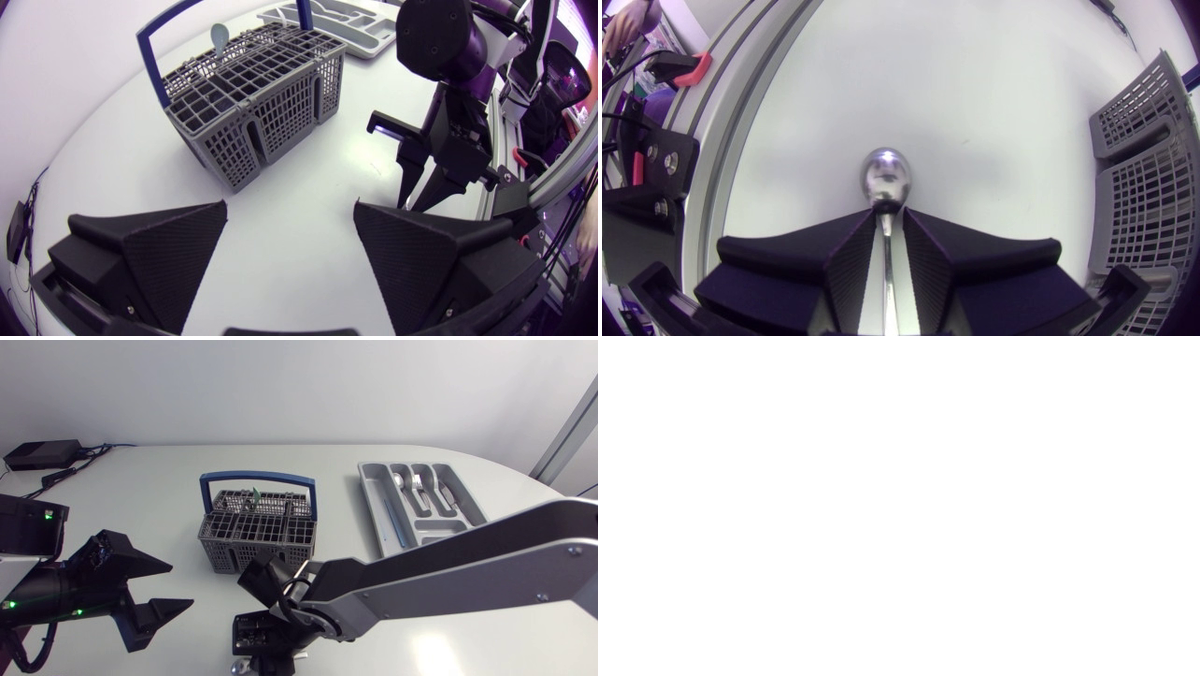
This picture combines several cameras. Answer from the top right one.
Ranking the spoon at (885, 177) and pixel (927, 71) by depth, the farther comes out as pixel (927, 71).
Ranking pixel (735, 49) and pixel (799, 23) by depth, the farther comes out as pixel (799, 23).
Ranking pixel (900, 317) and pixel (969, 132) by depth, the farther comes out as pixel (969, 132).
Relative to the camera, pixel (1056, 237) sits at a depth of 11.0 cm.
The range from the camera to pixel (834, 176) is 12.2 cm.
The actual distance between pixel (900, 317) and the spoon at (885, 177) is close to 8.2 cm.
